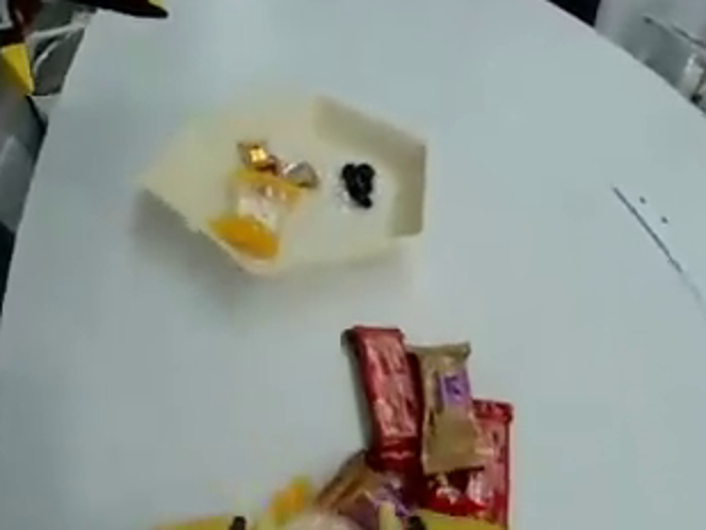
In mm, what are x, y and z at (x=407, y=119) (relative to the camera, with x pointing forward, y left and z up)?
(485, -57, 152)

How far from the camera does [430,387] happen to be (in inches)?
9.81

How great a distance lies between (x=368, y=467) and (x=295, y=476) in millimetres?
37

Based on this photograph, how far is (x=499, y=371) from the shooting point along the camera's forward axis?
0.287 m

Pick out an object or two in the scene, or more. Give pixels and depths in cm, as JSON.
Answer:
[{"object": "cream hexagonal tray", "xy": [181, 161], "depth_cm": 34.9}, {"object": "white oval table", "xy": [638, 435], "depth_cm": 26.8}]

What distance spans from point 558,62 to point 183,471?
857mm

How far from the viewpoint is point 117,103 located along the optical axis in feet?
1.451

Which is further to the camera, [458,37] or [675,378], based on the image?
[458,37]

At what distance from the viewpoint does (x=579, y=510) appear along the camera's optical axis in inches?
8.96

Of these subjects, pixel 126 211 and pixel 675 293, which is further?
pixel 675 293

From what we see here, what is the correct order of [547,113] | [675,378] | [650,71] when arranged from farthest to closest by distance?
[650,71], [547,113], [675,378]

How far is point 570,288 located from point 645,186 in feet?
0.874

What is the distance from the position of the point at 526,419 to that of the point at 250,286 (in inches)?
7.52

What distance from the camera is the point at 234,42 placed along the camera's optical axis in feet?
1.909

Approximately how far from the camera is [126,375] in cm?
24.4

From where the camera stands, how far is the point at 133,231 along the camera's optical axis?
1.048ft

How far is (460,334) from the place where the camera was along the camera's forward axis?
302mm

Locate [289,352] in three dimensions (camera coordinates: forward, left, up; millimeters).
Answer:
(273, 37, -51)
